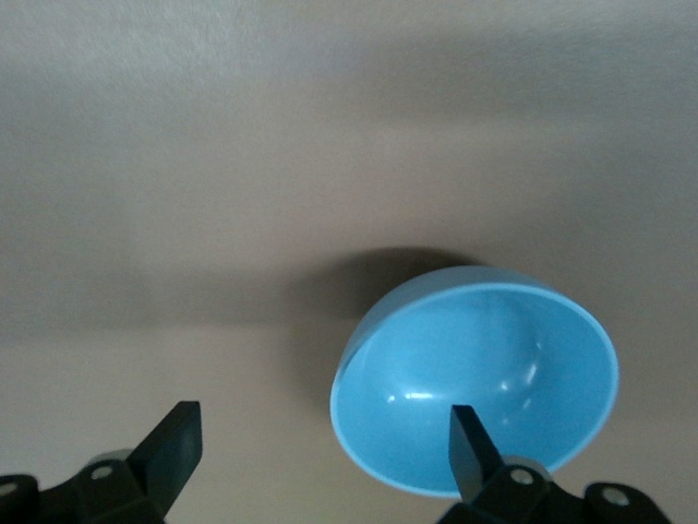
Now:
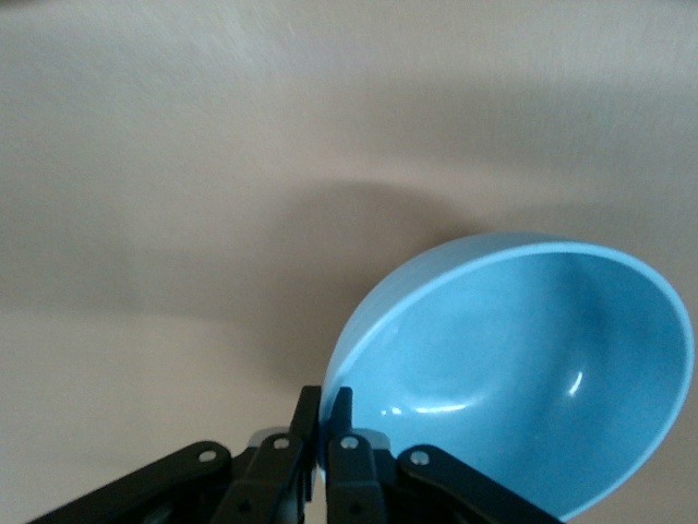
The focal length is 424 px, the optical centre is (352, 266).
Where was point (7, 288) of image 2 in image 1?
[20, 287]
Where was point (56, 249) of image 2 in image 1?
[59, 239]
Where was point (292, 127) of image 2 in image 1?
[271, 68]
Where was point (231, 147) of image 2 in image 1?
[213, 101]
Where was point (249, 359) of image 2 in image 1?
[268, 323]
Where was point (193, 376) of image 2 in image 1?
[216, 348]
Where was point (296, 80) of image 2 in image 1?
[266, 16]
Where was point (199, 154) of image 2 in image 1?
[181, 114]
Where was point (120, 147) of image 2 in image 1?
[102, 121]
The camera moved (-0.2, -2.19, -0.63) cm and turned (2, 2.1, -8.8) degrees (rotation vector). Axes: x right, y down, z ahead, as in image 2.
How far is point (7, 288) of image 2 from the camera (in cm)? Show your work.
Match in image 1: (20, 287)
Lens distortion: small
With the camera's turn undone = (20, 287) rotated by (-2, -2.1, 8.8) degrees = (-6, 249)
Disparity in y = 249 - 288 = -39 px
Pixels from centre = 249 - 266 = -17 px
Depth = (focal length * move down - pixels from centre * move ahead) / disparity = (424 * (-2.19) - (-17) * (-0.63)) / (-39) = (-928.56 - 10.71) / (-39) = -939.27 / (-39) = 24.1 cm
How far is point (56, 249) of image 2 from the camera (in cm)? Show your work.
Match in image 1: (59, 239)
Lens distortion: small
With the camera's turn undone = (59, 239) rotated by (-2, -2.1, 8.8) degrees = (43, 207)
Disparity in y = 207 - 249 = -42 px
Pixels from centre = 207 - 266 = -59 px
Depth = (focal length * move down - pixels from centre * move ahead) / disparity = (424 * (-2.19) - (-59) * (-0.63)) / (-42) = (-928.56 - 37.17) / (-42) = -965.73 / (-42) = 23.0 cm
